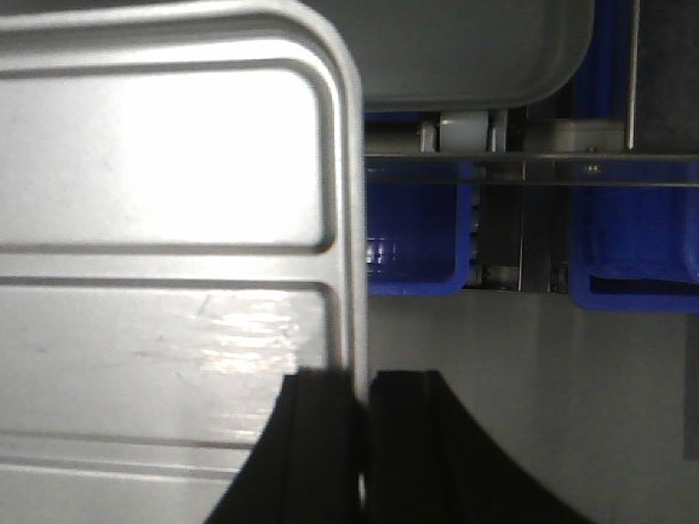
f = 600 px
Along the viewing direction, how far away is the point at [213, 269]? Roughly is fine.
Roughly 10 centimetres.
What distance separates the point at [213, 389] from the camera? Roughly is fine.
11 centimetres.
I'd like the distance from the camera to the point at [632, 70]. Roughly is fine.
Estimated at 25 centimetres.
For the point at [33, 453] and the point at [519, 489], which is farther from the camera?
The point at [33, 453], by depth.
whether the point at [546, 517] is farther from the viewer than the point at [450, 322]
no
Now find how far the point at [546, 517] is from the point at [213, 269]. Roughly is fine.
I'd say 6 centimetres.
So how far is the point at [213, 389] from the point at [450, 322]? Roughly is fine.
Close to 94 centimetres.
